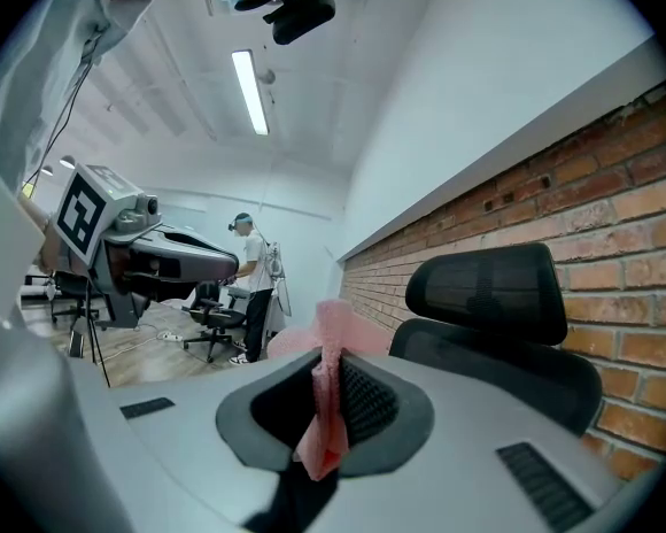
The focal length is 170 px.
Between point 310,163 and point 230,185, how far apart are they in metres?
1.530

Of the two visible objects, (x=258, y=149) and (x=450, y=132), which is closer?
(x=450, y=132)

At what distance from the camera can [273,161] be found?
2.775 m

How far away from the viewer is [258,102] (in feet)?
4.709

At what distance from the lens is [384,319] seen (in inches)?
38.92

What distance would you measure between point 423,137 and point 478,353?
2.778 feet

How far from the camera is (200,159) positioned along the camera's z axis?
2.573m

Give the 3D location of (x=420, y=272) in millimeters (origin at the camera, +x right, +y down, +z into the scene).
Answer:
(229, 18, 426)

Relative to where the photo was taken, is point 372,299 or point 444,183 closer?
point 444,183

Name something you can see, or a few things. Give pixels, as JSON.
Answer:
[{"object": "cloth", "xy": [326, 407]}]

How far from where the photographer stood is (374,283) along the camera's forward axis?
1279 millimetres

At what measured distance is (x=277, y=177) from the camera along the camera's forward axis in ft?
9.094

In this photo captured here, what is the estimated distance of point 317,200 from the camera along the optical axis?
2.839 m

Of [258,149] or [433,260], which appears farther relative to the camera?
[258,149]

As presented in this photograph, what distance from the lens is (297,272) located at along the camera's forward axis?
8.940 feet

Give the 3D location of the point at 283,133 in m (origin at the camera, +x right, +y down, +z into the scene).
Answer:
(-0.844, -2.252, 2.417)

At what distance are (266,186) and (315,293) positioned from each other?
2.029m

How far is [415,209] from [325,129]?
8.185 ft
